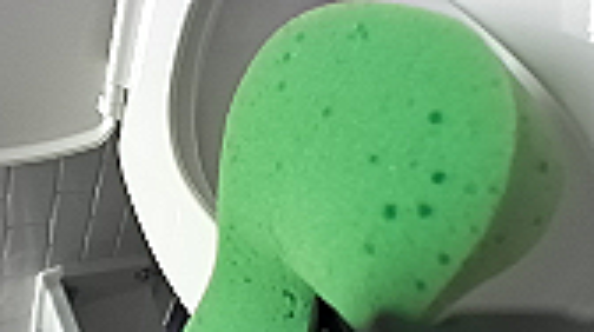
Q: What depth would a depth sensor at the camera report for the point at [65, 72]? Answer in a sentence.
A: The point at [65, 72] lies at roughly 12 inches from the camera.
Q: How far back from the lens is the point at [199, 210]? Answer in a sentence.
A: The distance from the camera to the point at [199, 210] is 10 inches.
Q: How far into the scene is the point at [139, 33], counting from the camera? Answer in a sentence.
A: The depth at the point at [139, 33] is 12 inches.
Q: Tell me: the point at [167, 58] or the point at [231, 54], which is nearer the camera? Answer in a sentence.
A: Between the point at [231, 54] and the point at [167, 58], the nearer to the camera turns out to be the point at [167, 58].
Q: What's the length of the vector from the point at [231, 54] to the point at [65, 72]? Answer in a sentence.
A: The actual distance between the point at [231, 54] and the point at [65, 72] is close to 6 inches.
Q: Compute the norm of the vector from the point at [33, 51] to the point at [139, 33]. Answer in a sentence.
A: From the point at [33, 51] to the point at [139, 33] it is 4 inches.
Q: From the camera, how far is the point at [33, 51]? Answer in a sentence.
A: From the viewpoint of this photo, the point at [33, 51] is 11 inches away.
